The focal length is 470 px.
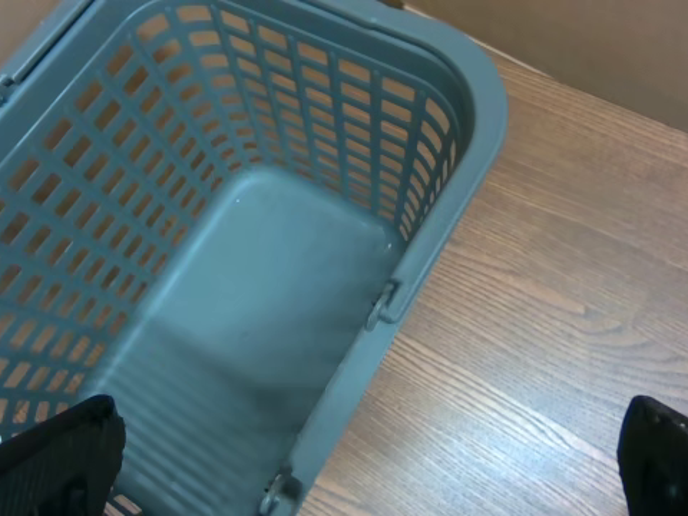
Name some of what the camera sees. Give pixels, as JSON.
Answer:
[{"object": "grey mesh basket", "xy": [449, 156]}]

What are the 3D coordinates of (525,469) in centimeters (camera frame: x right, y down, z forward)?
(17.5, 20.4, 44.2)

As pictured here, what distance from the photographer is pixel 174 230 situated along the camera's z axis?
1.477 feet

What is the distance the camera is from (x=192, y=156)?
0.406m

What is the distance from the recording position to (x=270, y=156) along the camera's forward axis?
48.6 cm

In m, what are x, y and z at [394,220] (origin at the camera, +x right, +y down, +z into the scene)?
(0.049, -0.037, 0.450)

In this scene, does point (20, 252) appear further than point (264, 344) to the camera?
No

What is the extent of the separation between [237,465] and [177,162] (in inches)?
10.75

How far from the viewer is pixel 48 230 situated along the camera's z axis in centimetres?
31.8

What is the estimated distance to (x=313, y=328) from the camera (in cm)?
45.2

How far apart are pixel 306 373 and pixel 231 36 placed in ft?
0.951

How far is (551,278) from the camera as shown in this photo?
49.9 cm

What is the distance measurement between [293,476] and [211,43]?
0.936ft

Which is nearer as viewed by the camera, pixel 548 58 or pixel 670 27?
pixel 670 27

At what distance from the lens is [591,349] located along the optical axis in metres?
0.471

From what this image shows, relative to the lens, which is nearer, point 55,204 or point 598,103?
point 55,204

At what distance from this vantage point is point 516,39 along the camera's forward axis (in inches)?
23.02

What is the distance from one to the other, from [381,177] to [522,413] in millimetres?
275
